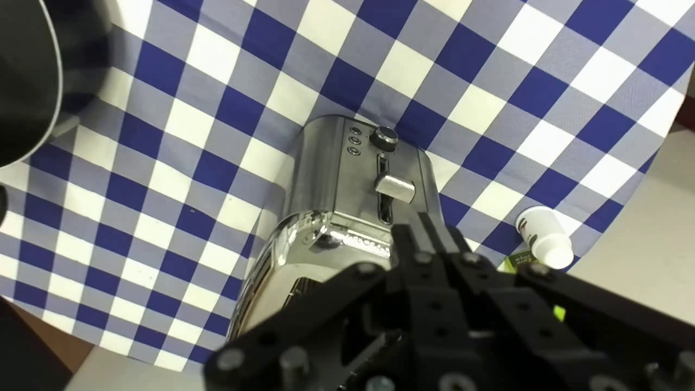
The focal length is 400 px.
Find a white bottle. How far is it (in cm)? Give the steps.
Position in the image: (543, 234)
Opposite edges: (527, 247), (564, 229)
Apparent span = √((564 - 527)² + (247 - 229)²) = 41 px
Real span ≈ 4.2 cm
Depth = focal length · real span / apparent span = 400 · 4.2 / 41 = 41.0 cm
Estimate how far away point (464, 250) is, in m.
0.138
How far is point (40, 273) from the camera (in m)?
0.541
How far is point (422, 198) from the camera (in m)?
0.328
